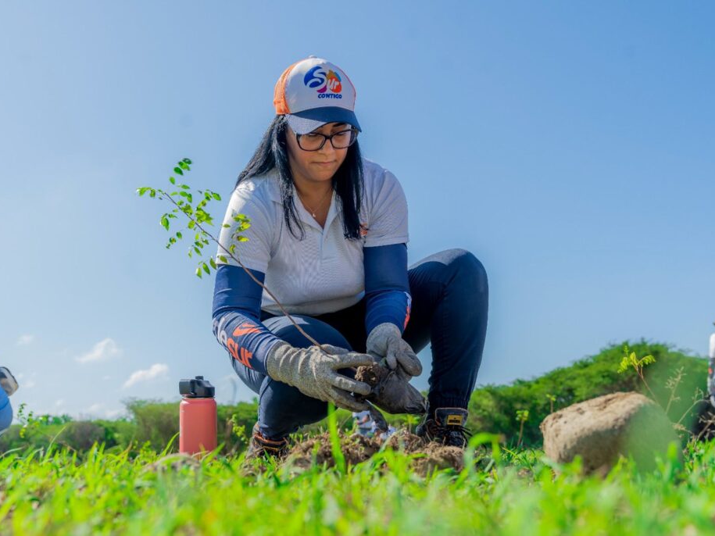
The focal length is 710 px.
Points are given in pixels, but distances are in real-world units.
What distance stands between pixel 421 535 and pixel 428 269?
229 cm

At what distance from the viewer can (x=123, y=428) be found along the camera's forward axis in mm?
9530

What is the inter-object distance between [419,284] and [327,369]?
974mm

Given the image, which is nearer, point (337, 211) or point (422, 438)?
point (422, 438)

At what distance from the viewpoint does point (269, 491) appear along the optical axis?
1698mm

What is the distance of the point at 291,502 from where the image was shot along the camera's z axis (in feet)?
5.25

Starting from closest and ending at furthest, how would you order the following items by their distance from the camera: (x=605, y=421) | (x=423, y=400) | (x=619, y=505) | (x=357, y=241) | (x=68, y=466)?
(x=619, y=505) < (x=605, y=421) < (x=68, y=466) < (x=423, y=400) < (x=357, y=241)

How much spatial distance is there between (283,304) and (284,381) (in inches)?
24.9

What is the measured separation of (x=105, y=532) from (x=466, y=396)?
7.22 ft

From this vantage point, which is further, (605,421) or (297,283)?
(297,283)

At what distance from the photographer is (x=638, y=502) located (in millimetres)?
1430

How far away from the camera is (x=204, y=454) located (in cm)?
305

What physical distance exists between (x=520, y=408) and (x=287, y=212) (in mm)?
6045

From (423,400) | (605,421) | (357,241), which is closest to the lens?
(605,421)

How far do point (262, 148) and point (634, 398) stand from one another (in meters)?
2.09

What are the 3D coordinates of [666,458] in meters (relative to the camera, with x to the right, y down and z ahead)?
(0.95, 0.58, 2.20)

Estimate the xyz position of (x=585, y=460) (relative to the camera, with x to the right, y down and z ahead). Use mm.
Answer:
(675, 570, 2116)

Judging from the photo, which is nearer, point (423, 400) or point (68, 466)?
point (68, 466)

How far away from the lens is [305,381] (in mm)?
2815

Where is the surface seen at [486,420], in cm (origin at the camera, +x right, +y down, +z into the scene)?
(157, 186, 869)

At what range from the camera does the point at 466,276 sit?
3.35 metres

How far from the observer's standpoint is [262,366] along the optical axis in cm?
296

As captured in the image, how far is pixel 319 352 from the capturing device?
2.82 metres
